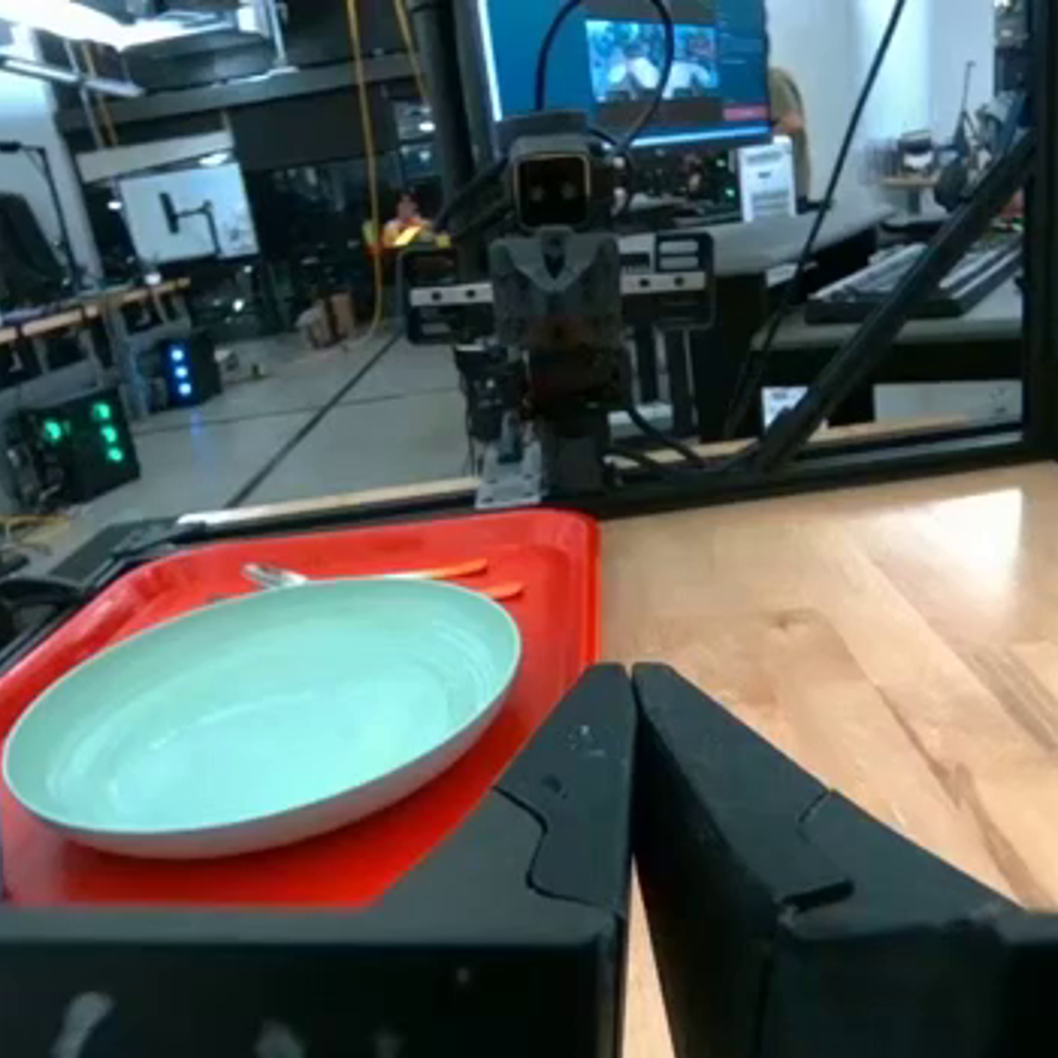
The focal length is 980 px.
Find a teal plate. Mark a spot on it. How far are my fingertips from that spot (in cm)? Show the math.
Where the fingertips would meet: at (628, 726), depth ~ 11.0 cm
Teal plate: at (270, 714), depth ~ 51.9 cm
Forward = object depth - fingertip depth = 51.9 - 11.0 = 40.9 cm
Right of the fingertips ~ -15.1 cm
Down from the fingertips ~ 6.6 cm
Distance = sqrt(forward**2 + right**2 + down**2) = sqrt(40.9**2 + (-15.1)**2 + 6.6**2) = 44.1 cm
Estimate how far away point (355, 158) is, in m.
5.062
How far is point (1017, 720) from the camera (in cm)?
41.7
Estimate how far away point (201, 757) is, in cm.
48.7
